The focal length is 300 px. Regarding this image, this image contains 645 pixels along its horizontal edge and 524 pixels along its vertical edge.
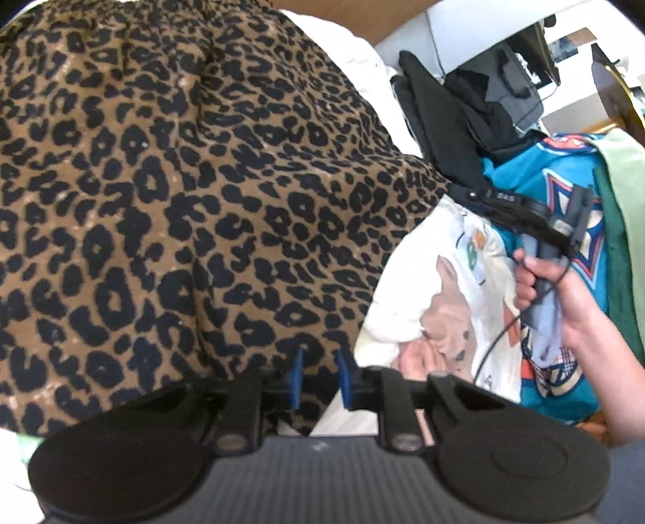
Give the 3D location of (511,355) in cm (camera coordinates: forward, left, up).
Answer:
(46.4, -35.8, -13.7)

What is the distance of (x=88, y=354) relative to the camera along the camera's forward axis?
12.5cm

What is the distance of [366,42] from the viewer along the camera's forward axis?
362 mm

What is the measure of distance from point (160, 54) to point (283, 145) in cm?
14.3

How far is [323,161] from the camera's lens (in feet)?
0.83

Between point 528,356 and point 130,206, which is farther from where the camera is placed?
point 528,356

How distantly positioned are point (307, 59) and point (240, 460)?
1.271 feet

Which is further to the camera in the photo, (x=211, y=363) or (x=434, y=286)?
(x=434, y=286)

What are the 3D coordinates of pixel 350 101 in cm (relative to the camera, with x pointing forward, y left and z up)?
(30.5, -3.5, 21.4)

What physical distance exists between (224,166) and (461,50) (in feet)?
1.89

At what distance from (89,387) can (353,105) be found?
1.200 ft

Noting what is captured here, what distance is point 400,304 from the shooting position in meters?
0.29

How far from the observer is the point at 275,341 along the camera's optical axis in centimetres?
19.3

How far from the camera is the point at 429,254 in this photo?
33.4 centimetres

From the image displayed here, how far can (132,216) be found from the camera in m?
0.15

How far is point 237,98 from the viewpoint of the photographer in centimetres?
22.0

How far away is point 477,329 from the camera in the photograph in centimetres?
38.2

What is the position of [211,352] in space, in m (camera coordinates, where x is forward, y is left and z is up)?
(0.174, 0.069, -0.044)

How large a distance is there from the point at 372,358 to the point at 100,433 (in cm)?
24.1

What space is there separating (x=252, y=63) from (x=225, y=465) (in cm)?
28.8

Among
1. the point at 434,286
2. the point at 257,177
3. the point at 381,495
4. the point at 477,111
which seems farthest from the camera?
the point at 477,111

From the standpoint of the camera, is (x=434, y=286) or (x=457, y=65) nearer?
(x=434, y=286)

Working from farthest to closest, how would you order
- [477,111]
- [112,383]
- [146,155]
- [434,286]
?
[477,111], [434,286], [146,155], [112,383]
